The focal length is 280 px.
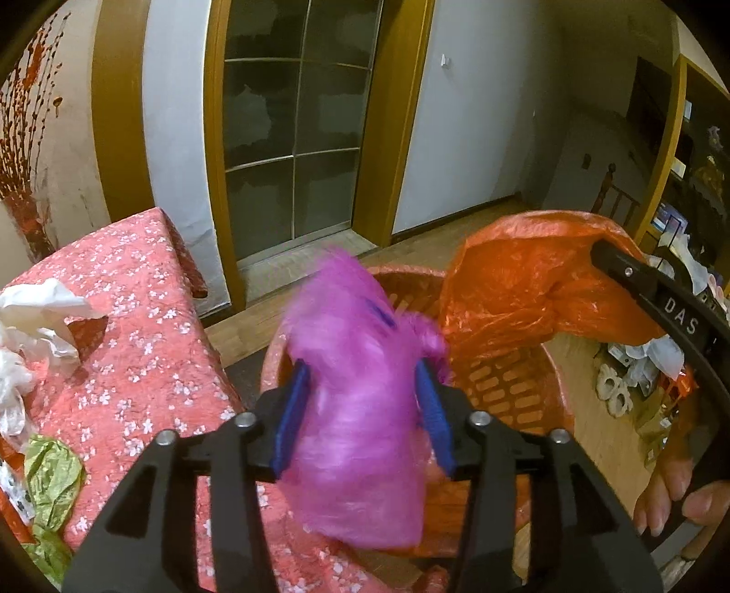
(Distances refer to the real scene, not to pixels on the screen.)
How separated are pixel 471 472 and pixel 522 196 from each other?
4.131 metres

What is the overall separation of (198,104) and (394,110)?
3.250 ft

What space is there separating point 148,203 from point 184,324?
75.4 cm

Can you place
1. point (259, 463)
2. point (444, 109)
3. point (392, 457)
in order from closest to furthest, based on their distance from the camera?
1. point (259, 463)
2. point (392, 457)
3. point (444, 109)

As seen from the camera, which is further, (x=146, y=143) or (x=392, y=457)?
(x=146, y=143)

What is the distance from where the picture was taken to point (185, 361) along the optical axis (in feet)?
0.575

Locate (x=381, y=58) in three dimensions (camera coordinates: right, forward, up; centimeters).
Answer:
(10.0, 108.8, 128.5)

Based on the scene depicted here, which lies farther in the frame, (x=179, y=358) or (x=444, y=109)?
(x=444, y=109)

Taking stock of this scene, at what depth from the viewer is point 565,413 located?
18.9 cm

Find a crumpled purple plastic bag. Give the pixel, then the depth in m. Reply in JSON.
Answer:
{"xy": [360, 401], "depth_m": 0.104}

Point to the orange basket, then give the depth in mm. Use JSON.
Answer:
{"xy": [511, 383], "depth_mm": 284}

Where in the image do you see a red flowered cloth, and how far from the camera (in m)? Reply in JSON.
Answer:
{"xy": [128, 328], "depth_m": 0.183}

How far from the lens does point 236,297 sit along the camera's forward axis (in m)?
1.142

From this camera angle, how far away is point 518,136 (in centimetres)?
223.7

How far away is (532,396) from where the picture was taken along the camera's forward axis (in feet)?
0.809

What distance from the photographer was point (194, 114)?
23.60 inches

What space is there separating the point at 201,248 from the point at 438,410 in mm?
1054

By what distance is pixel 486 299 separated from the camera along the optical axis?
0.543ft

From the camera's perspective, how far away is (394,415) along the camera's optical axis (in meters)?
0.103

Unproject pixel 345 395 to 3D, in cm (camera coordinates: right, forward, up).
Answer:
(-0.7, 10.6, -3.8)
